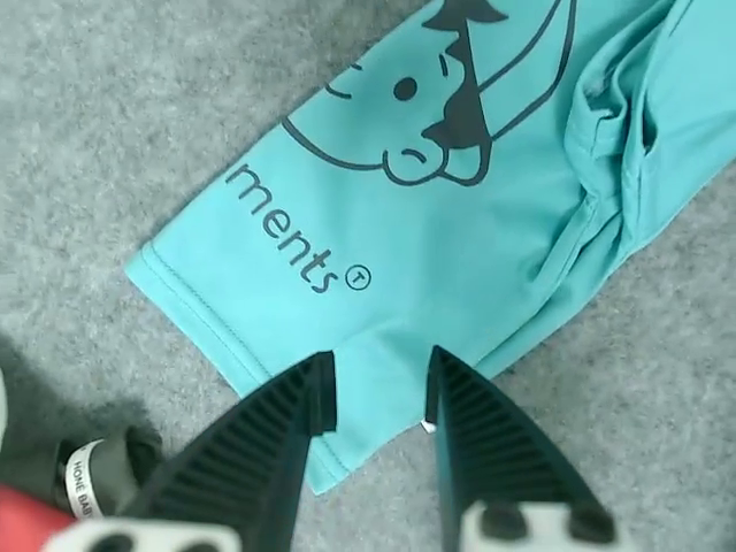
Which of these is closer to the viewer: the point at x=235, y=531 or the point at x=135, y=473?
the point at x=235, y=531
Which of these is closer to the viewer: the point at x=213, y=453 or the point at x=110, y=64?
the point at x=213, y=453
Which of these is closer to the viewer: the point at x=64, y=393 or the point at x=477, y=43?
the point at x=477, y=43
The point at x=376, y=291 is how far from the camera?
229 mm
